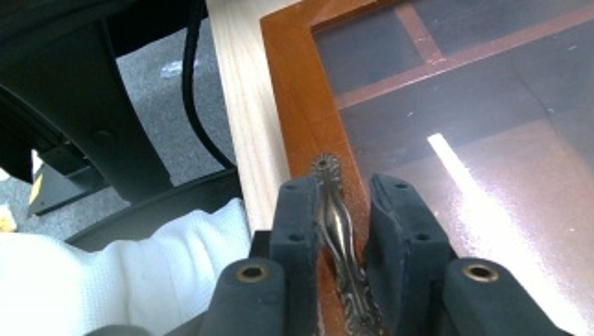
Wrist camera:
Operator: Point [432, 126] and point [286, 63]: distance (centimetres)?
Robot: Around 7.6 centimetres, point to point.
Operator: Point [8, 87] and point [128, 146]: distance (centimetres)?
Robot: Around 11.2 centimetres, point to point.
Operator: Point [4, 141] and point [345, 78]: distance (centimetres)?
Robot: Around 136.3 centimetres, point to point.
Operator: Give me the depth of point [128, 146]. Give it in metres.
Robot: 0.418 metres.
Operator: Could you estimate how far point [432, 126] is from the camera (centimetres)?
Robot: I'd estimate 18.0 centimetres.
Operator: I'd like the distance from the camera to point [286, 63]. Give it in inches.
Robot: That's 7.8 inches.
